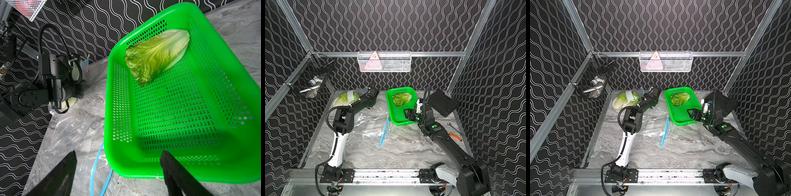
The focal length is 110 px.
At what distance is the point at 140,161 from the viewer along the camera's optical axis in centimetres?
23.2

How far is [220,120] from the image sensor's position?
22.9cm

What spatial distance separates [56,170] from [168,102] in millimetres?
278

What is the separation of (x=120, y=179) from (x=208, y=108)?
0.269m

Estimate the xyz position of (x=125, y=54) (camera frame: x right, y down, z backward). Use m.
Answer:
(-0.022, -0.144, -0.390)

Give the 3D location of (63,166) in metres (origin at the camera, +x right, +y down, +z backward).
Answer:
(-0.047, 0.044, -0.073)

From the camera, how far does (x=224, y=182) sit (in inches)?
5.73

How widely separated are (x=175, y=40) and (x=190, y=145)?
22.7 centimetres

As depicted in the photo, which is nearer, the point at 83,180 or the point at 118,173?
the point at 118,173

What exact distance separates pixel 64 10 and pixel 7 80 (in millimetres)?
487

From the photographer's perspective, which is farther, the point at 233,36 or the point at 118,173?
the point at 233,36

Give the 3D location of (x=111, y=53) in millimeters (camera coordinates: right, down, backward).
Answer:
(-70, -146, -379)

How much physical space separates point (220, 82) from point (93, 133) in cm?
39.2

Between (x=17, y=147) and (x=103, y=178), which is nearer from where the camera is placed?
(x=103, y=178)

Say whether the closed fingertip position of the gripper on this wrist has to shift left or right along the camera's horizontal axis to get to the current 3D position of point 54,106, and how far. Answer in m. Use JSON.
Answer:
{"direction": "left", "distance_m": 0.196}

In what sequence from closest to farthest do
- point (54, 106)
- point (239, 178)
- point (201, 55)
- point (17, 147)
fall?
point (239, 178)
point (201, 55)
point (54, 106)
point (17, 147)

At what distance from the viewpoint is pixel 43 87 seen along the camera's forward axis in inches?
10.33

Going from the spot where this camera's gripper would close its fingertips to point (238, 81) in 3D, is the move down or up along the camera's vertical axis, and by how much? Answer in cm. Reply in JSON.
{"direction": "up", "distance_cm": 7.1}

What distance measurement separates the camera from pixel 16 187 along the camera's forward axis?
20.38 inches

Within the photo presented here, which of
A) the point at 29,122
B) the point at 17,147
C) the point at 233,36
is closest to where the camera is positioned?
the point at 233,36

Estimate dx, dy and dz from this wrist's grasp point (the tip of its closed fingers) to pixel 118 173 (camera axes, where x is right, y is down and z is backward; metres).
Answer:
(-0.014, 0.079, -0.105)

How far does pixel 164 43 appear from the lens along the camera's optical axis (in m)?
0.274

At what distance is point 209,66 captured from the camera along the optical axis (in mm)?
231

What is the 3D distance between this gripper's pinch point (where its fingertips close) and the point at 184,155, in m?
0.189

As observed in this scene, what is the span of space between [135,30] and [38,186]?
393 millimetres

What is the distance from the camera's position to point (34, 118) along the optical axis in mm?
619

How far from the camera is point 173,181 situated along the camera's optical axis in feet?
0.276
